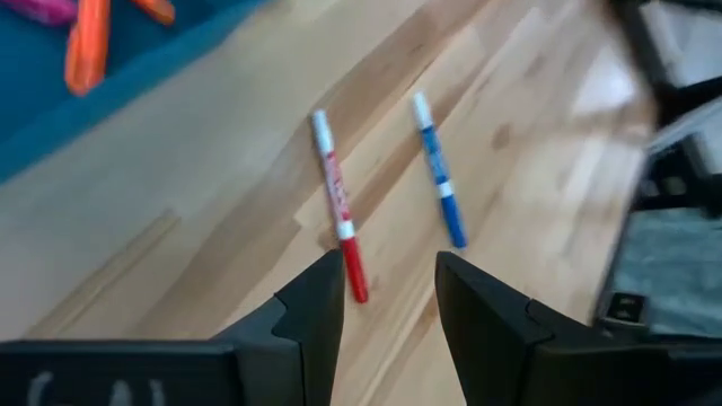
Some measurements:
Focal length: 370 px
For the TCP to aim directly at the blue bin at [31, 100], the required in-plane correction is 16.9cm left and 4.4cm up.
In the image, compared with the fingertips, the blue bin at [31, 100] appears higher.
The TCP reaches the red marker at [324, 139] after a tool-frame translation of 3.8cm left, 1.2cm up and 15.8cm forward.
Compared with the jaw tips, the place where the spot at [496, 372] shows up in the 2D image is lower.
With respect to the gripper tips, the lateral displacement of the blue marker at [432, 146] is 4.8cm right.
